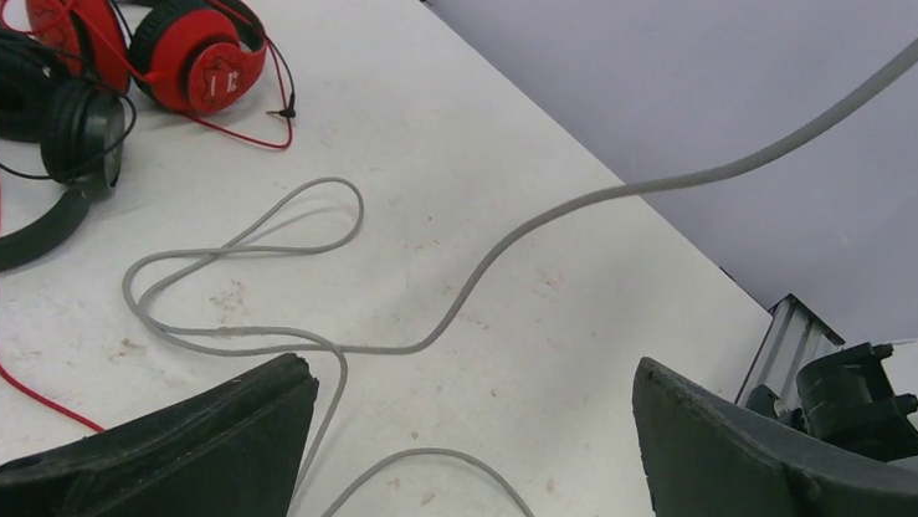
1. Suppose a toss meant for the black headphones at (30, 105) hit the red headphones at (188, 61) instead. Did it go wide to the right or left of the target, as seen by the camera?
right
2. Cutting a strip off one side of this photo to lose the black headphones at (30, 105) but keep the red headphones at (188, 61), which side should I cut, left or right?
left
